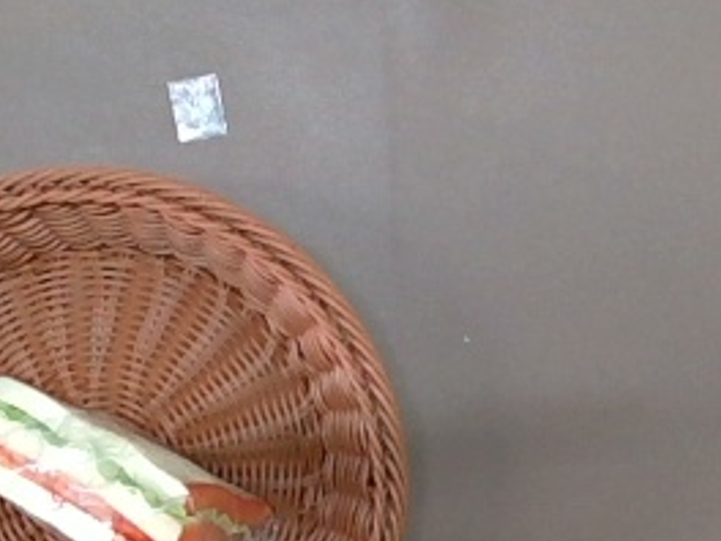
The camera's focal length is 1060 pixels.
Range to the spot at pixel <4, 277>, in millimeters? about 522 millimeters
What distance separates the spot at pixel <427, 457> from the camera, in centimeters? about 54.8 centimeters
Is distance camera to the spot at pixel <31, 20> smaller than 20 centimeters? no
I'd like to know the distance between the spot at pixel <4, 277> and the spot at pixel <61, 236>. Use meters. about 0.040 meters
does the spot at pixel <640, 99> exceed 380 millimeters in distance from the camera yes
